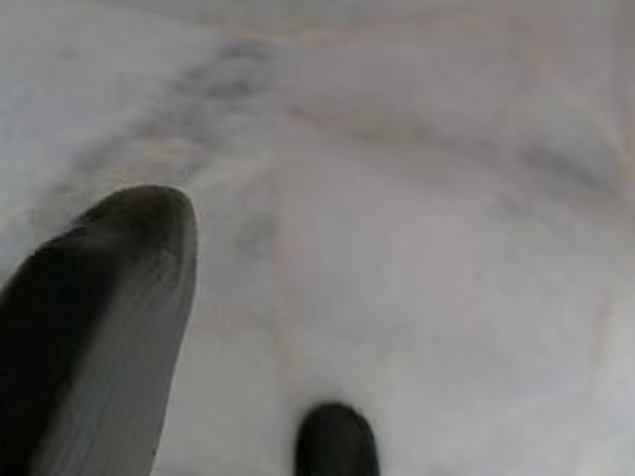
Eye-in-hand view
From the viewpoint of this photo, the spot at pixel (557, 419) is 631 mm away.
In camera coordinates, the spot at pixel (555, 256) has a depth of 638 mm.
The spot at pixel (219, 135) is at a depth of 679 mm.
